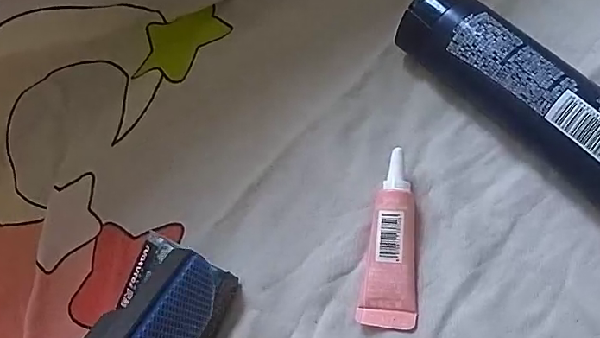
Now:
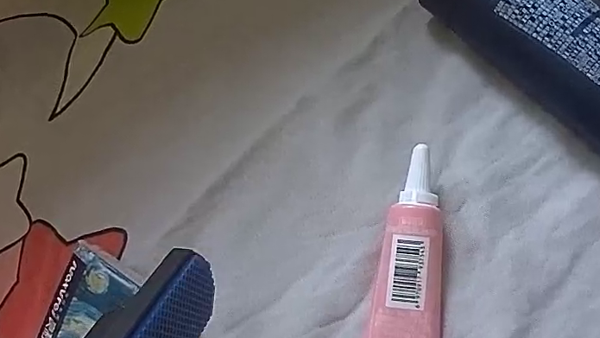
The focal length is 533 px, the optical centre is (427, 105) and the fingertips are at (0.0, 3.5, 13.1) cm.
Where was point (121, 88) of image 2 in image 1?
[168, 118]
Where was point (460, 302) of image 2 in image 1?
[428, 257]
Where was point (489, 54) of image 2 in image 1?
[448, 81]
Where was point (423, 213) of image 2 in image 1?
[399, 194]
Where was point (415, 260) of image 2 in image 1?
[394, 227]
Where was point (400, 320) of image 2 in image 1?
[386, 271]
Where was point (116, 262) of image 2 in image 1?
[179, 245]
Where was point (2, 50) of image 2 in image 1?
[65, 91]
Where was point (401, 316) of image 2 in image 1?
[386, 268]
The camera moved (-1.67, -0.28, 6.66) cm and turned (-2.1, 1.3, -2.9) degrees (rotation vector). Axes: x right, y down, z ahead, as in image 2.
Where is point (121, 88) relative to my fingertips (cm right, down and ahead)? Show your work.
In image 1: (168, 118)
Lens distortion: too large to triangulate
Estimated depth ~ 20.1 cm
Right of the camera ~ -13.1 cm
Down from the camera ~ -0.7 cm
Offset = (right, down, depth) - fingertips = (-13.1, -0.7, 20.1) - (0.0, 3.5, 13.1) = (-13.1, -4.2, 7.0) cm
Is that point where the fingertips would close? no
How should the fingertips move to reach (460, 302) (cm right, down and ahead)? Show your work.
In image 1: (428, 257)
Lens distortion: small
Corrected for the turn = (428, 257) rotated by (2.1, -1.3, 2.9) degrees = (409, 236)
Parallax in y = 236 - 302 = -66 px
Pixels from centre = 236 - 105 = 131 px
Depth = (focal length * move down - pixels from centre * move ahead) / parallax = (533 * (-0.28) - 131 * 6.66) / (-66) = (-149.24 - 872.46) / (-66) = -1021.7 / (-66) = 15.5 cm
Right of the camera ~ 1.0 cm
Down from the camera ~ 6.0 cm
Offset = (right, down, depth) - fingertips = (1.0, 6.0, 15.5) - (0.0, 3.5, 13.1) = (1.0, 2.5, 2.4) cm
Is that point where the fingertips would close? no
